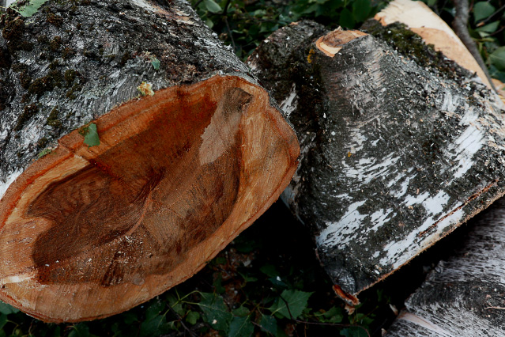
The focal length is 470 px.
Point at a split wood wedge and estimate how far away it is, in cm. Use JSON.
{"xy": [388, 143], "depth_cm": 65.9}
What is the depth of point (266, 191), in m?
0.652
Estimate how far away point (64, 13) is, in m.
0.599
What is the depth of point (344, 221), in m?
0.660
